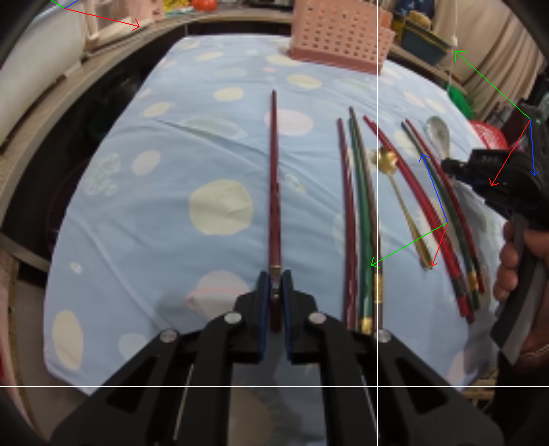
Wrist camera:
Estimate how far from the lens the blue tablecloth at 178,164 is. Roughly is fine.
about 16 cm
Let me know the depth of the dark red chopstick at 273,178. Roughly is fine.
about 16 cm
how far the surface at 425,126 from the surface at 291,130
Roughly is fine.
about 21 cm
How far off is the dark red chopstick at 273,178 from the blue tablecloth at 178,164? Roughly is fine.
about 8 cm
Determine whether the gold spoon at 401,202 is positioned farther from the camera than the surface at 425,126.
nope
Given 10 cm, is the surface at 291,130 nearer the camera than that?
nope
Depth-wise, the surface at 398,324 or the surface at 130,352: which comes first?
the surface at 130,352
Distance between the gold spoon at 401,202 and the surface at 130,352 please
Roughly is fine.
about 24 cm
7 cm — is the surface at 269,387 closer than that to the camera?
nope
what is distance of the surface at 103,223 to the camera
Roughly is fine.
about 13 cm
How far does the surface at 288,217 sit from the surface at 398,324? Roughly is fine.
about 11 cm
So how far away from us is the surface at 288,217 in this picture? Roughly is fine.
about 15 cm
